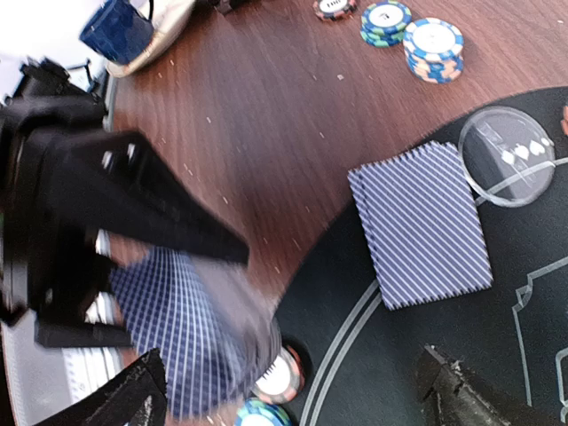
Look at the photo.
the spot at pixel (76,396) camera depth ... 265 mm
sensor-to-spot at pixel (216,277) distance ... 100 mm
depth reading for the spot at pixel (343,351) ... 162 mm
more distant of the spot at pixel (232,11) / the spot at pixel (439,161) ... the spot at pixel (232,11)
